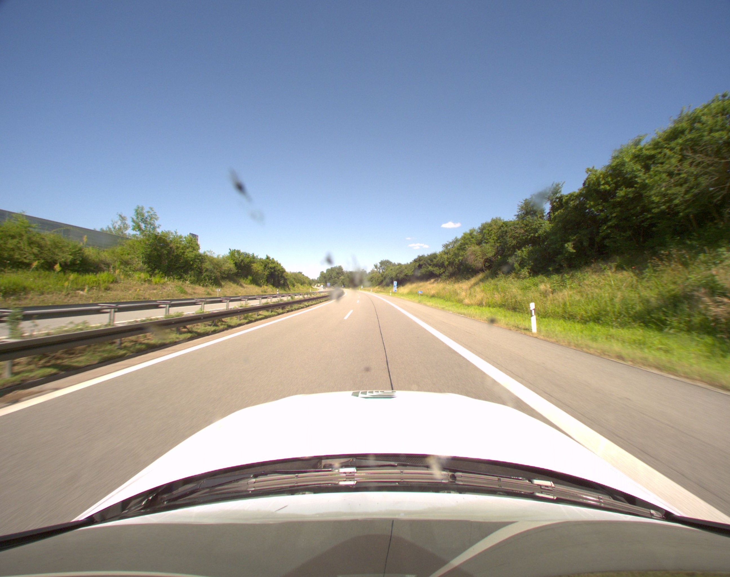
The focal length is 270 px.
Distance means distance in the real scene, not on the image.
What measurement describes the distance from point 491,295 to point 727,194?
12.2m

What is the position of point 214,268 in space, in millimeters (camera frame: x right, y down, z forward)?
(-25383, -2979, 44567)

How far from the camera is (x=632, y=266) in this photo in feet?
44.0

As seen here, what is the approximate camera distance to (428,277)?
59.6 meters

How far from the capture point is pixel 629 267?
1344 cm

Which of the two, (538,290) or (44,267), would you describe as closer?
(538,290)

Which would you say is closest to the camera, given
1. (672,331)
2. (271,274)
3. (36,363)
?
(36,363)

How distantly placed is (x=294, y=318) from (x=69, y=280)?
70.0ft

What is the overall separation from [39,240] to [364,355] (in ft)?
97.1

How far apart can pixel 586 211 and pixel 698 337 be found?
12.0 meters

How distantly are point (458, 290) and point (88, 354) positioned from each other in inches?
1133

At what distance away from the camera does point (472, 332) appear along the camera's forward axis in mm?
9278

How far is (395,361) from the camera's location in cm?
571

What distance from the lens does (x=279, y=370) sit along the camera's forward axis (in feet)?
17.5

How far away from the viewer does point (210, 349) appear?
7.46 m

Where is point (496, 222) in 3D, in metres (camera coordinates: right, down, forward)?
(15.14, -7.68, 32.85)

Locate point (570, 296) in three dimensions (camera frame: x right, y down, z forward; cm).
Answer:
(955, 45, 1300)

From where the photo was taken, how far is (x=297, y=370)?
5.19m

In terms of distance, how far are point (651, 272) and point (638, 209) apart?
3.84 metres

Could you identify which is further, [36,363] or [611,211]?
[611,211]

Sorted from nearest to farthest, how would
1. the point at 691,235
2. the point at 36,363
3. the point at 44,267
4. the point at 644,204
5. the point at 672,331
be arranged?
the point at 36,363
the point at 672,331
the point at 691,235
the point at 644,204
the point at 44,267

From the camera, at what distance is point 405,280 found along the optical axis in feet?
248

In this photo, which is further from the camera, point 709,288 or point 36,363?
point 709,288
